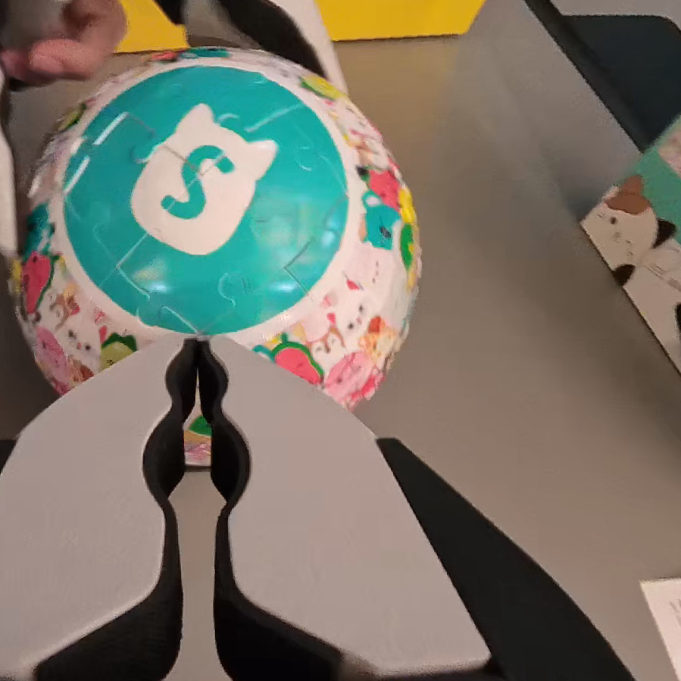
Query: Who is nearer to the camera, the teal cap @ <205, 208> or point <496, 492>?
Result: The teal cap @ <205, 208>.
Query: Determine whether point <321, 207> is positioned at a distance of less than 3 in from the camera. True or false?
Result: False.
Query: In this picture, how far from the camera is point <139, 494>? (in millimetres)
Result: 81 mm.
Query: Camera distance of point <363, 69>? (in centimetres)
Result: 41.0 cm.
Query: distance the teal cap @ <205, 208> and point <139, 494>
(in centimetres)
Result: 7.7 cm.
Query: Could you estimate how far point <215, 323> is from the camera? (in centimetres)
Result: 14.1 cm.
